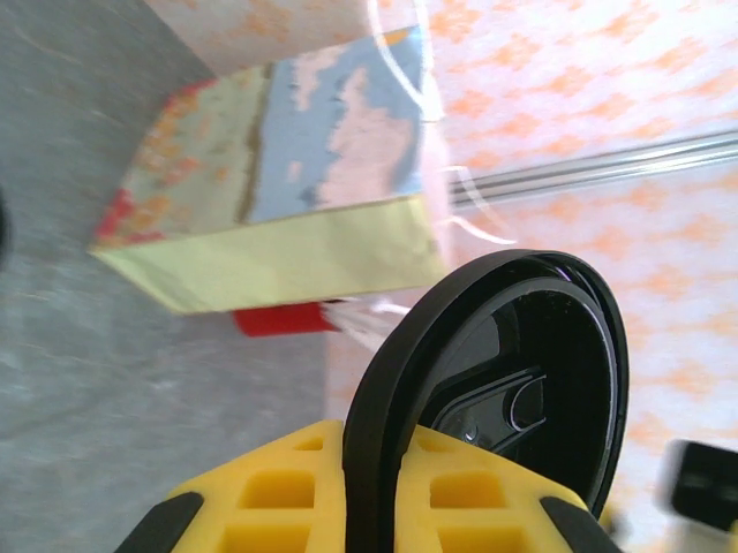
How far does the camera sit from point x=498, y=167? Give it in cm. about 75.8 cm
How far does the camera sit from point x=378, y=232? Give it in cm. about 29.9 cm
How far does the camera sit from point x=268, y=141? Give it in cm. about 35.3 cm
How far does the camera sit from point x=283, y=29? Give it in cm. about 49.4 cm
